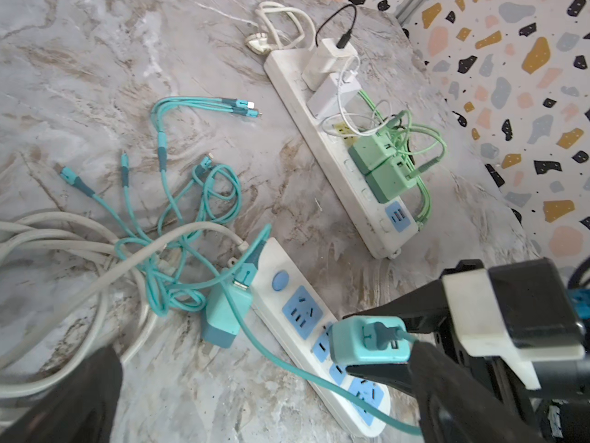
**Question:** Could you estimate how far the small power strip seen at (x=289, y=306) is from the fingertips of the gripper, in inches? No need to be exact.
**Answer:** 8 inches

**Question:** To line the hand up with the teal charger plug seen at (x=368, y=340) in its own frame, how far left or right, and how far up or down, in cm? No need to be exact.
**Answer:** 6 centimetres right, 8 centimetres down

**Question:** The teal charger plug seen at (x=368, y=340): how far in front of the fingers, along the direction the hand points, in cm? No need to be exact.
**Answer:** 7 centimetres

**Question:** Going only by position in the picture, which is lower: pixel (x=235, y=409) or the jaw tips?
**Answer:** pixel (x=235, y=409)

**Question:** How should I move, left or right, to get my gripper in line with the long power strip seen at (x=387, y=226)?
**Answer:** right

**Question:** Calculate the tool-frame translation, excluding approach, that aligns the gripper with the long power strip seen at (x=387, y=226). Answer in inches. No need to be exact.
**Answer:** 6 inches right, 5 inches down

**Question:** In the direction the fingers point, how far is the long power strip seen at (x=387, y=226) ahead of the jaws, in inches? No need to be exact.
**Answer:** 10 inches

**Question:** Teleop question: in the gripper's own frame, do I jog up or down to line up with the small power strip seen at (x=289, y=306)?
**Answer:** down

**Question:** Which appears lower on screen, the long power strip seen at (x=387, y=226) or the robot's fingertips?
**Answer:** the robot's fingertips

